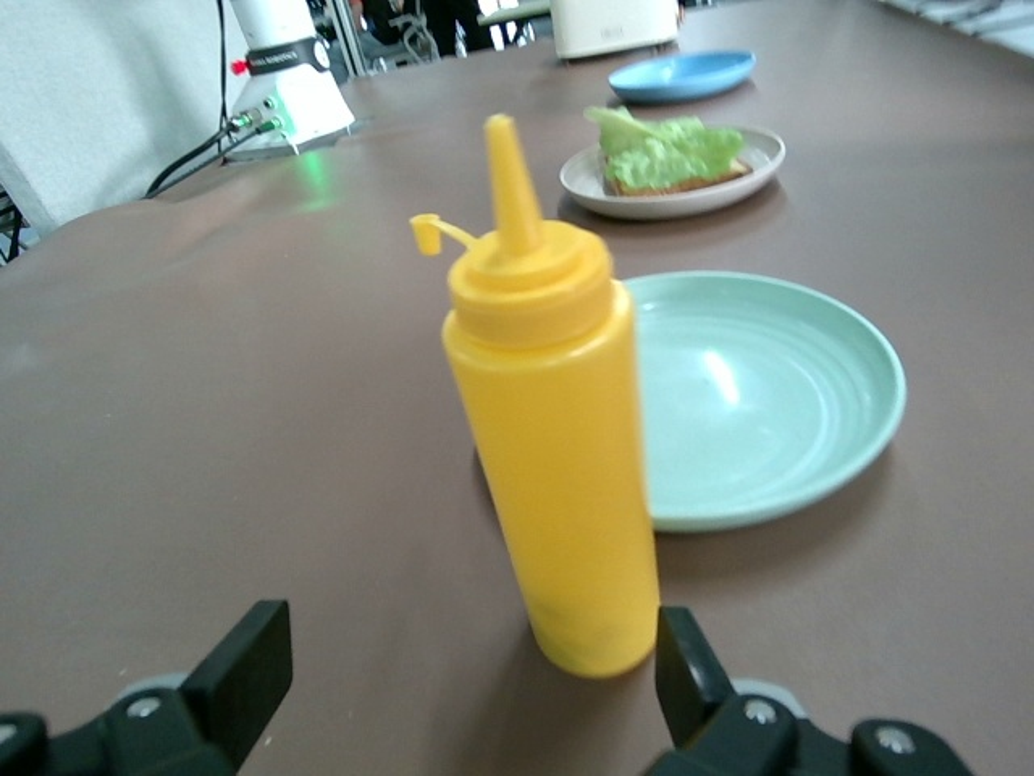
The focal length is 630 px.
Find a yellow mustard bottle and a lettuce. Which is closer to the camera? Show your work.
Yellow mustard bottle: pixel (537, 332), depth ≈ 13.4 cm
Lettuce: pixel (651, 154), depth ≈ 53.7 cm
Comparison: 13.4 < 53.7
Closer to the camera: yellow mustard bottle
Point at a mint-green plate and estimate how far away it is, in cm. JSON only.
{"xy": [773, 388], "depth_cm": 31.3}
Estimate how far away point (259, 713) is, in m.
0.132
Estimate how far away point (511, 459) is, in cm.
15.7
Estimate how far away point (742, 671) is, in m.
0.209
